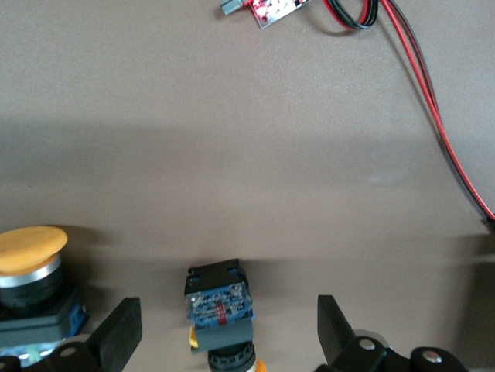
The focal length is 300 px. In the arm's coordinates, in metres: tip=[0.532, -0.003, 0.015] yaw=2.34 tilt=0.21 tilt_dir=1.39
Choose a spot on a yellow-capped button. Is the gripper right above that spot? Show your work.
Yellow-capped button: pixel (220, 317)
Where the gripper would land: (231, 302)
Offset right in the picture ≈ -0.006 m
Offset up in the picture ≈ -0.008 m
Picture right, in the arm's axes = (cos(yaw), sin(yaw)) = (cos(2.34), sin(2.34)) = (-0.696, 0.718)
Picture up, in the arm's axes = (-sin(yaw), cos(yaw)) = (-0.718, -0.696)
Move = offset right × picture right + offset up × picture up = -0.006 × (-0.696, 0.718) + (-0.008) × (-0.718, -0.696) = (0.010, 0.001) m
New position = tip + move = (0.532, -0.003) + (0.010, 0.001) = (0.542, -0.002) m
Distance to move = √(0.010² + 0.001²) = 0.010 m
Lined up (within 0.02 m)? 0.010 < 0.02, so yes
